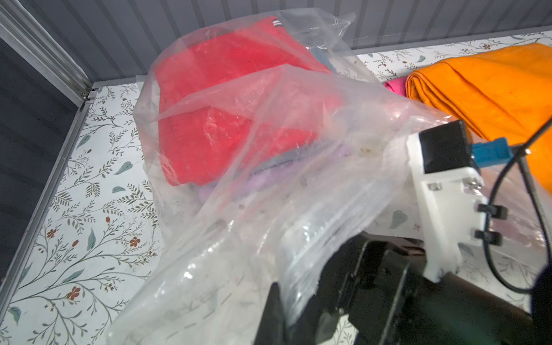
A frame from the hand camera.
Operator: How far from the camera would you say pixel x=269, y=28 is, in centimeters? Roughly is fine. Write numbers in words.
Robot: thirty-seven centimetres
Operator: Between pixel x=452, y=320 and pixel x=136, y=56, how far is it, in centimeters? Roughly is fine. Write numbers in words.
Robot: sixty-four centimetres
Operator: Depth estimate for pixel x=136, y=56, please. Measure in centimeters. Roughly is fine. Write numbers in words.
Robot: forty-nine centimetres
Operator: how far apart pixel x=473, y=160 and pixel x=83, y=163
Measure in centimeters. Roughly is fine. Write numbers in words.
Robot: fifty-four centimetres
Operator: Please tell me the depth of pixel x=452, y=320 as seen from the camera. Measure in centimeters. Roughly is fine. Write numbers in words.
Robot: ten centimetres
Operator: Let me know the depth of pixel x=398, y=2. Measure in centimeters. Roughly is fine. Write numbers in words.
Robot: forty-four centimetres
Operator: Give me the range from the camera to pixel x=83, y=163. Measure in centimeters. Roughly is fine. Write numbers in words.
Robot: forty-one centimetres
